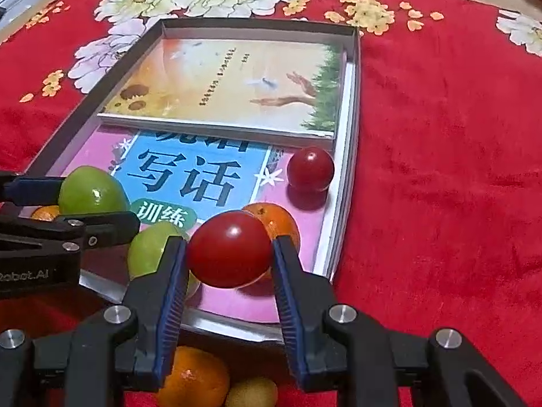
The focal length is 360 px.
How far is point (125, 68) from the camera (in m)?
0.346
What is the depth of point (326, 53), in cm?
33.1
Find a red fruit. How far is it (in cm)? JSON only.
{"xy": [230, 249], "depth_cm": 11.0}
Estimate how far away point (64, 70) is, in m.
0.387
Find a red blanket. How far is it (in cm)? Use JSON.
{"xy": [511, 218], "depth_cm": 18.1}
